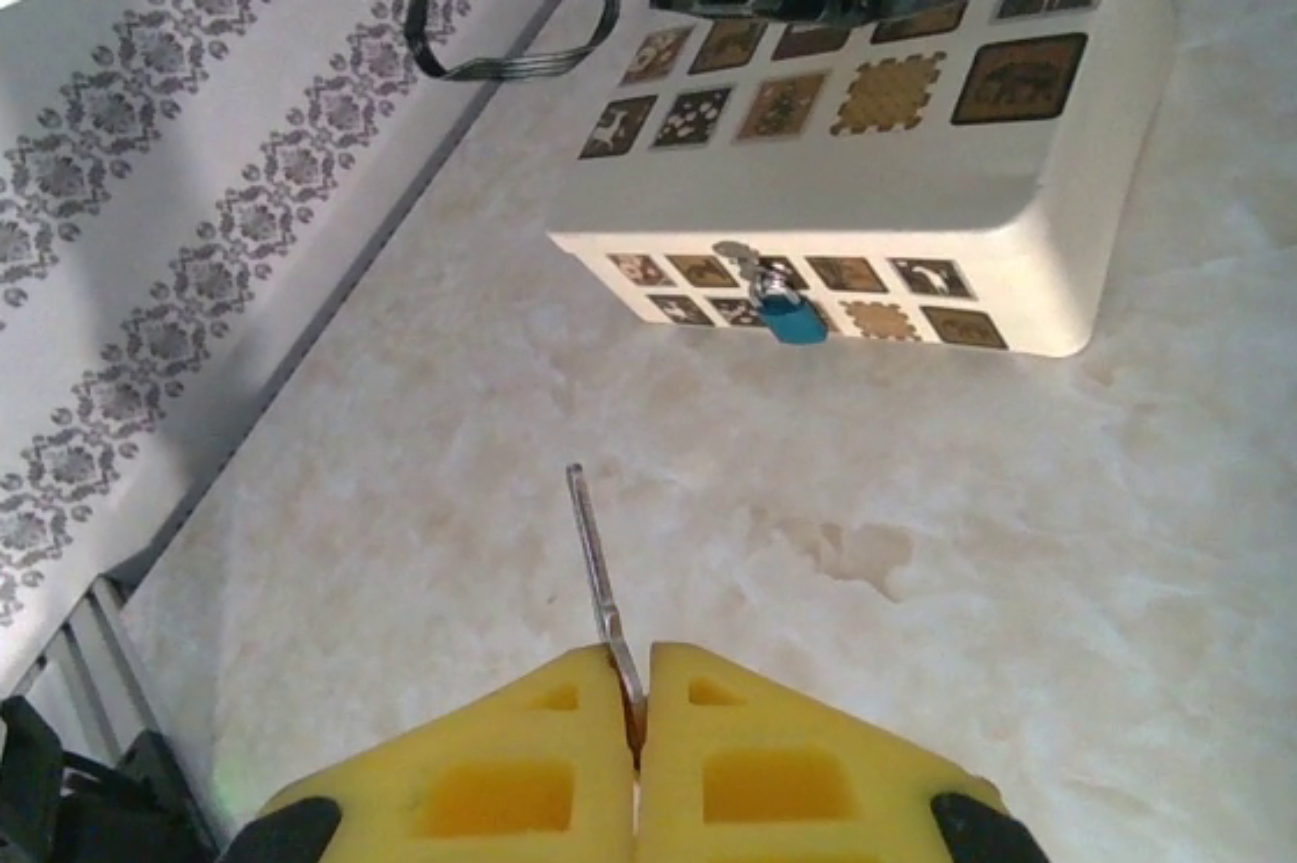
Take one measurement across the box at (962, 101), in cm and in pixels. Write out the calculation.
True size ~ 24.8 cm
Edge pixels: (625, 74), (1153, 117)
Apparent size = sqrt((1153 - 625)**2 + (117 - 74)**2) = 530 px
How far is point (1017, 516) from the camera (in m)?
0.325
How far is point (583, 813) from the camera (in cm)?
6.2
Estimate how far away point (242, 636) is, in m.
0.569
